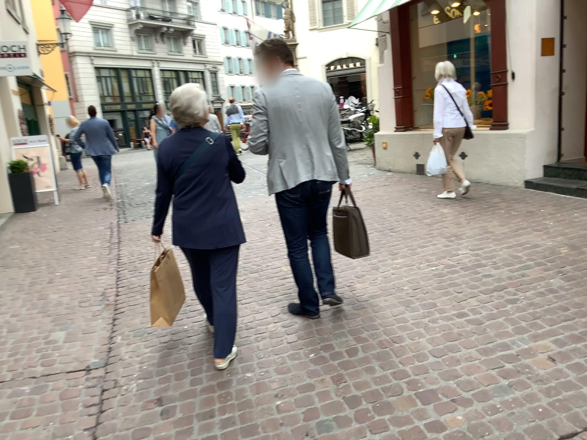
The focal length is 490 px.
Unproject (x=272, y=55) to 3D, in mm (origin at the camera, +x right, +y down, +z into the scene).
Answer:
(-92, -979, 2885)

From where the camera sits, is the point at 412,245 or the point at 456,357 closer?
the point at 456,357

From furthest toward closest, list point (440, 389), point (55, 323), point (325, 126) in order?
point (55, 323)
point (325, 126)
point (440, 389)

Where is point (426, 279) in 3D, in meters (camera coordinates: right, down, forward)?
(1.03, 0.44, 3.62)

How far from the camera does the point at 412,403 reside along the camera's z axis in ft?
7.42

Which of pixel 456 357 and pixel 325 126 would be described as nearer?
pixel 456 357

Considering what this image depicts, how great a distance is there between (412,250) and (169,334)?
2191mm

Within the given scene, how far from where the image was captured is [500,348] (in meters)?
2.60

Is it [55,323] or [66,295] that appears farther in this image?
[66,295]

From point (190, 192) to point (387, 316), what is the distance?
149cm

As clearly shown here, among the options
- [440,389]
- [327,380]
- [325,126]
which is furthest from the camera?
[325,126]

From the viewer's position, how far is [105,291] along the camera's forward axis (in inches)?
170

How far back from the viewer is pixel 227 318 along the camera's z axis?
9.52ft

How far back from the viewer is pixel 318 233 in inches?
125

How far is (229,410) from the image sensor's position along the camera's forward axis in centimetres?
242

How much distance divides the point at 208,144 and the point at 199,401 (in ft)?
4.45

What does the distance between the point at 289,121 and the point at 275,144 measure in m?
0.16

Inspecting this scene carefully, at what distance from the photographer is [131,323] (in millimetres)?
3619

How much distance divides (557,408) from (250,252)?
10.6ft

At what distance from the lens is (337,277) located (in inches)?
154

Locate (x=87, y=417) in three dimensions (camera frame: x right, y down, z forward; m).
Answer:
(-1.04, 1.02, 2.53)

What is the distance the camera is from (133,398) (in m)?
2.64

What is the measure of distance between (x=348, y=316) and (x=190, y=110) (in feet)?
5.45
